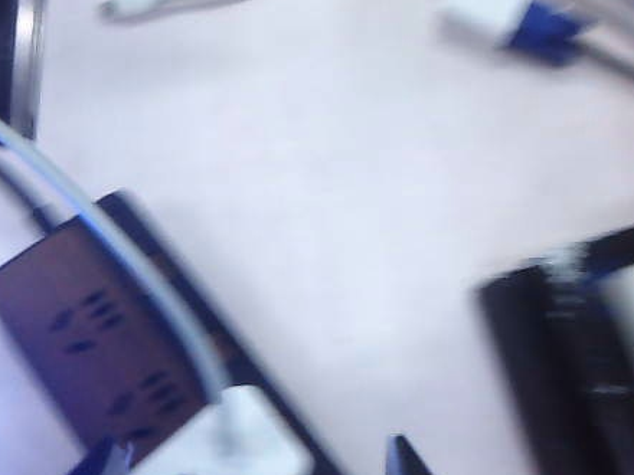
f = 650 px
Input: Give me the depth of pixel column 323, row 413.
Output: around 30.1 cm
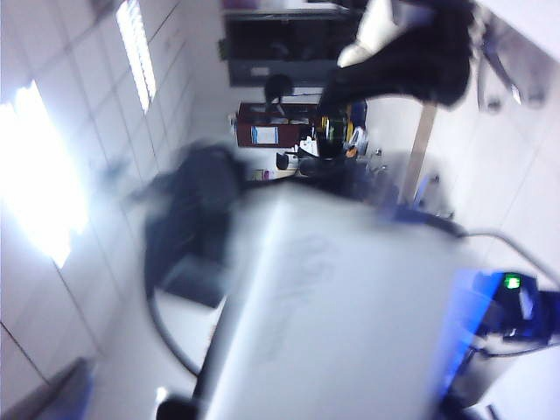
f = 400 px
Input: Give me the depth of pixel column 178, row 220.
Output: around 17.0 cm
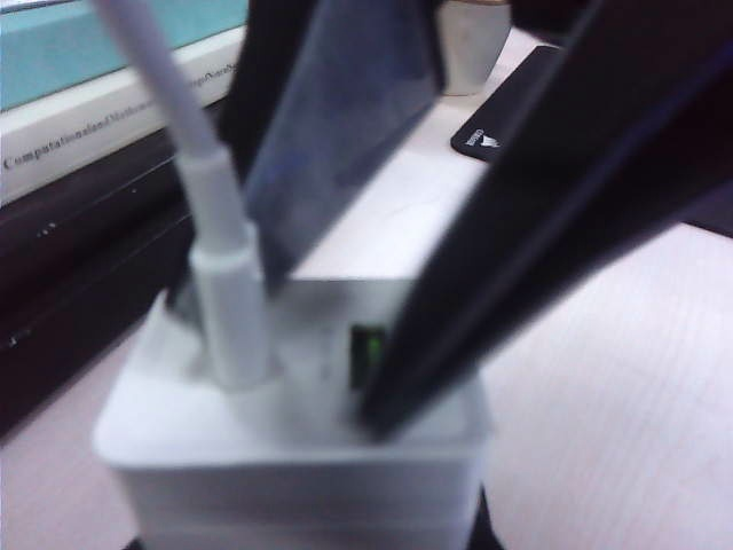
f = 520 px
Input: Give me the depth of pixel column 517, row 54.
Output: around 51.7 cm
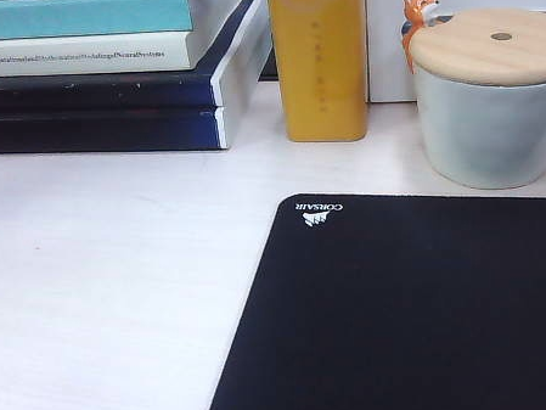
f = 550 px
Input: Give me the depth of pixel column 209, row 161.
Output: around 42.1 cm
